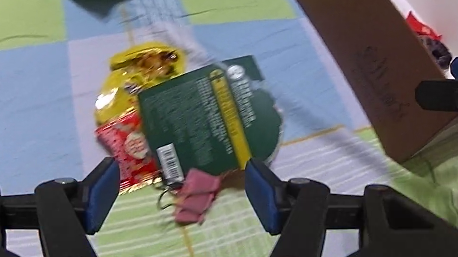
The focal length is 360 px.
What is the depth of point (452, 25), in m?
0.44
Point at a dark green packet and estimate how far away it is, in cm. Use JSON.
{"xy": [205, 123], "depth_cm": 29.1}
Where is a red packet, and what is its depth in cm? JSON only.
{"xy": [128, 152], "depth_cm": 29.2}
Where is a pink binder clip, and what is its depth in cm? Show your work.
Location: (196, 198)
Opposite edges: (180, 188), (211, 205)
Span in pixels = √((211 - 180)² + (205 - 188)²) = 35 px
Actual span ≈ 2.9 cm
Distance = focal length · actual span / span in pixels = 360 · 2.9 / 35 = 29.8 cm
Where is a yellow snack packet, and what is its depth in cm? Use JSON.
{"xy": [143, 66], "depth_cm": 34.7}
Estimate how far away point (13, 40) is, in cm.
36.6
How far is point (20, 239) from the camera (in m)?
0.25
